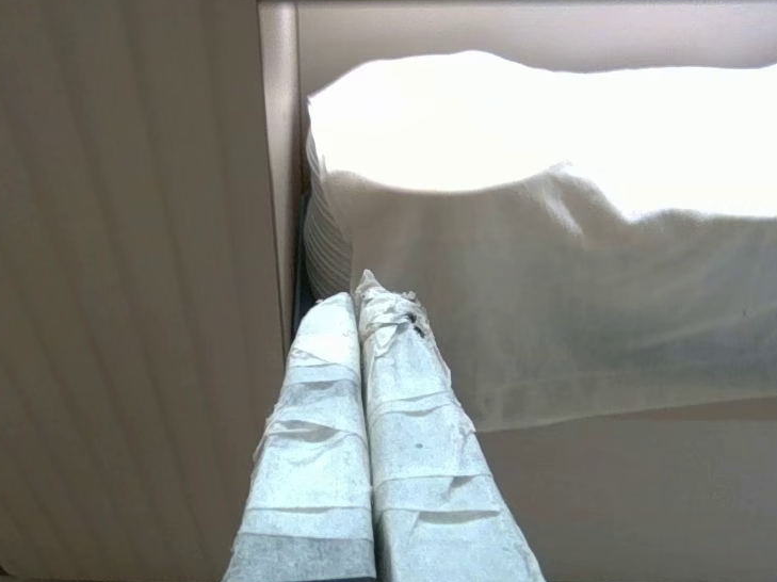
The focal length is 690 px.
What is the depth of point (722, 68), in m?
0.692
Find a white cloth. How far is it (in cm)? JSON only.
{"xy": [675, 237], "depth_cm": 55.5}
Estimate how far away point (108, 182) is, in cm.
44.9
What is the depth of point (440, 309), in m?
0.600
